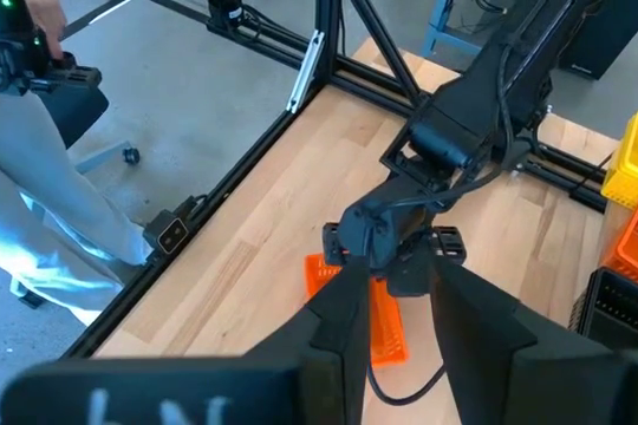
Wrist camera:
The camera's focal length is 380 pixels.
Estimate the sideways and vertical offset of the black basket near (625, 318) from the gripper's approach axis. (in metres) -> It's 0.266 metres right and 0.192 metres down.
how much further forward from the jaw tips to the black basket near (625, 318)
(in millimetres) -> It's 240 millimetres.
